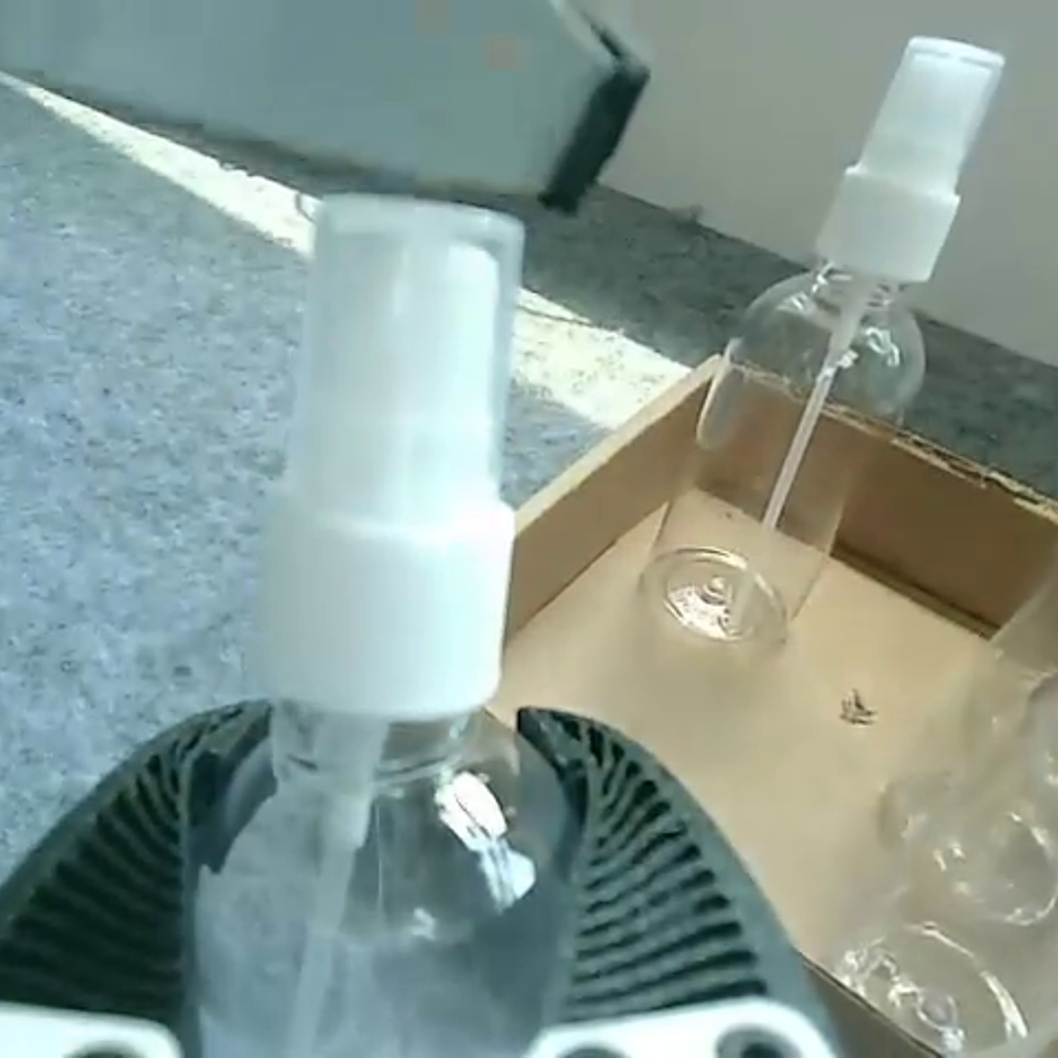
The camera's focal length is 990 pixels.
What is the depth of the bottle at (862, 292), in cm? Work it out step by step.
Physical size ≈ 14.3 cm
Edge pixels: (684, 626), (990, 53)
Size in the image = sqrt((990 - 684)^2 + (626 - 53)^2) = 650 px
Distance from the camera = focal length * physical size / size in the image = 990 * 14.3 / 650 = 21.8 cm
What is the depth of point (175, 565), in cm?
26.4
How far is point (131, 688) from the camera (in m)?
0.233
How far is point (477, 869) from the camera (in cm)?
9.6
